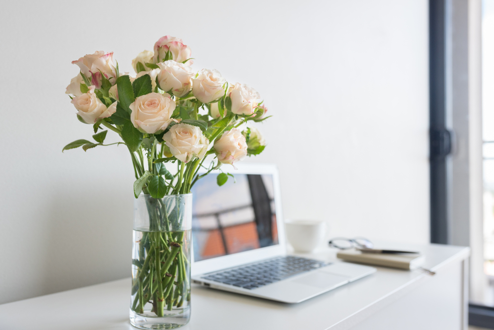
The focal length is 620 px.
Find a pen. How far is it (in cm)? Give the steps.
Location: (385, 251)
Endpoints: (356, 249), (418, 253)
Size in the image = sqrt((418 - 356)^2 + (253 - 249)^2) = 62 px
True size: about 14.1 cm
Depth = focal length * true size / size in the image = 620 * 14.1 / 62 = 141.0 cm
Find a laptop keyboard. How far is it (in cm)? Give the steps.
Location: (266, 271)
Endpoints: (202, 277), (328, 264)
Size in the image = sqrt((328 - 202)^2 + (277 - 264)^2) = 127 px
True size: about 25.1 cm
Depth = focal length * true size / size in the image = 620 * 25.1 / 127 = 122.5 cm
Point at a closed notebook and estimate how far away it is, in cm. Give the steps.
Location: (383, 259)
Endpoints: (336, 255), (422, 263)
Size in the image = sqrt((422 - 336)^2 + (263 - 255)^2) = 86 px
True size: about 18.9 cm
Depth = focal length * true size / size in the image = 620 * 18.9 / 86 = 136.3 cm
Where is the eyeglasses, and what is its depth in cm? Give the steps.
Location: (350, 243)
Endpoints: (329, 242), (373, 244)
Size in the image = sqrt((373 - 329)^2 + (244 - 242)^2) = 44 px
True size: about 11.1 cm
Depth = focal length * true size / size in the image = 620 * 11.1 / 44 = 156.4 cm
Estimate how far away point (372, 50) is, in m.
2.067
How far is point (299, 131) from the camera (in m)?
1.687
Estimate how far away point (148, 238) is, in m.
0.955
